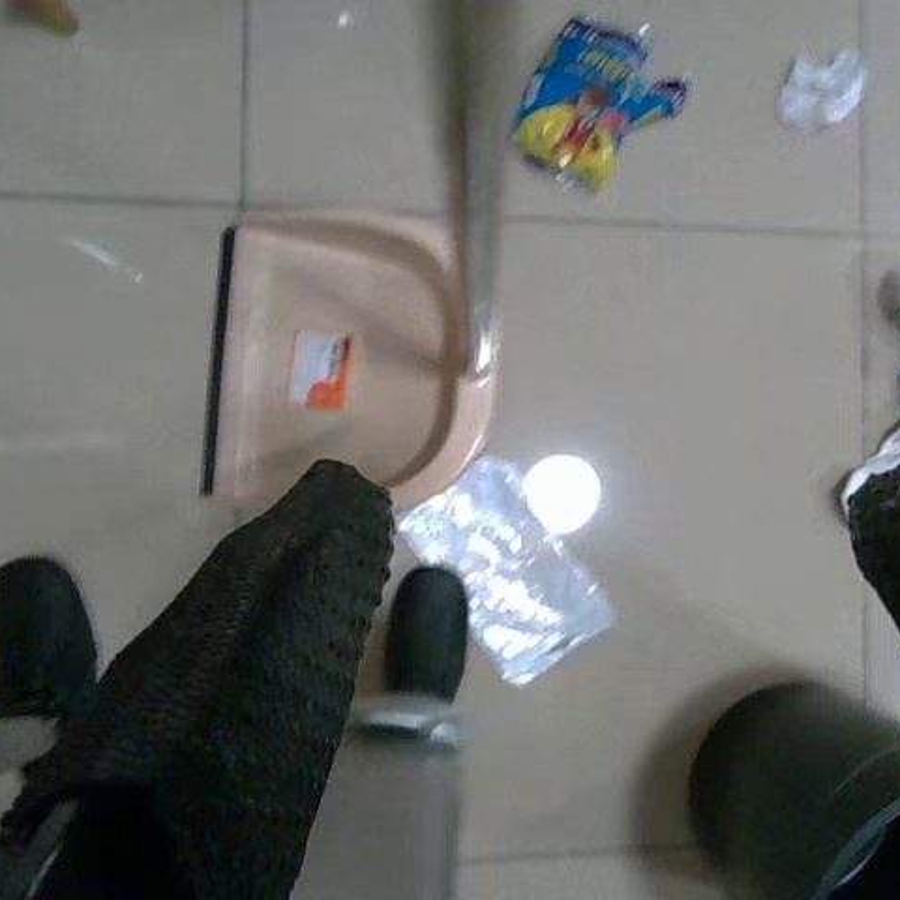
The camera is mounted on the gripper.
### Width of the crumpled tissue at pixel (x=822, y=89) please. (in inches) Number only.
2.4

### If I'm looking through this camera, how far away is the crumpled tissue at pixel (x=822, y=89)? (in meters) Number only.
0.679

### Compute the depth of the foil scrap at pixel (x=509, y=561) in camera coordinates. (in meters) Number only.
0.653

